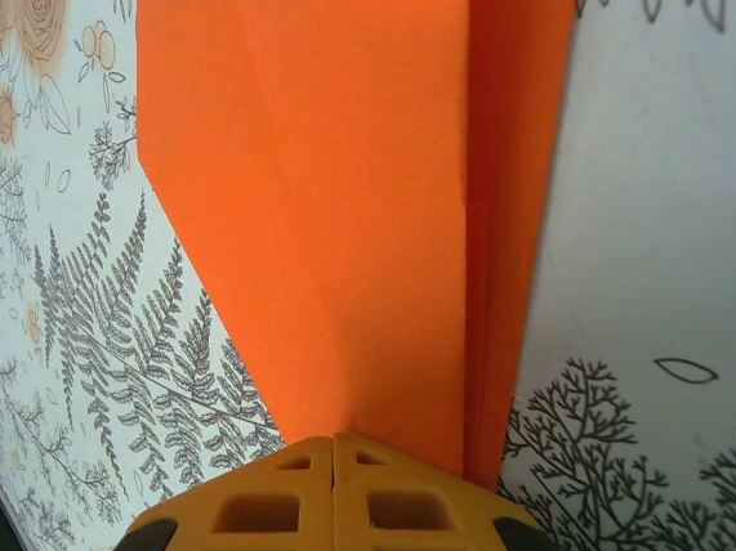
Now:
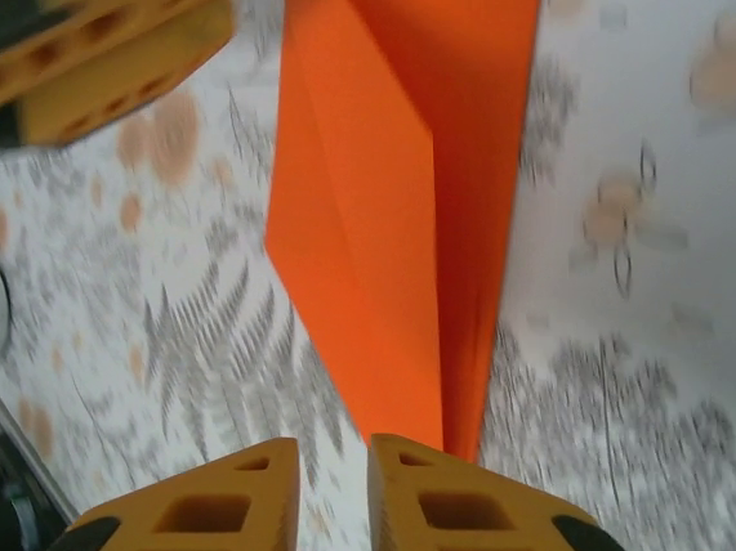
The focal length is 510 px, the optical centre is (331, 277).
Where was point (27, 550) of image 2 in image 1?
out of view
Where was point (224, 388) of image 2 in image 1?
[128, 377]
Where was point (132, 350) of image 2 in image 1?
[27, 308]
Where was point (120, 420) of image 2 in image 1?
[27, 395]
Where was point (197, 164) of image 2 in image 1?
[71, 34]
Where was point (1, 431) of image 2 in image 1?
out of view
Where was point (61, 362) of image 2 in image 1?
out of view
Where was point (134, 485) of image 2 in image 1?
[48, 475]
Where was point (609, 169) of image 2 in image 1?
out of view
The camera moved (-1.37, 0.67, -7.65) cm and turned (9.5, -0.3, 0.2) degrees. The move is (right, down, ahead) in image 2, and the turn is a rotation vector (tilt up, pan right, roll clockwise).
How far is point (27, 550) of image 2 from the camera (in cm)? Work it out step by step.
Match in image 1: out of view, so can't triangulate
Estimated depth ~ 36.0 cm
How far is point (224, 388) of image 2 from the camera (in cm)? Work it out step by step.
Match in image 1: (128, 377)
Lens distortion: small
Without the rotation = (128, 377) rotated by (-9.5, 0.3, -0.2) degrees = (122, 469)
Disparity in x = 122 - 224 = -102 px
Pixels from centre = 122 - 331 = -209 px
Depth = (focal length * move right - pixels from centre * move ahead) / disparity = (510 * (-1.37) - (-209) * (-7.65)) / (-102) = (-698.7 - 1598.85) / (-102) = -2297.55 / (-102) = 22.5 cm
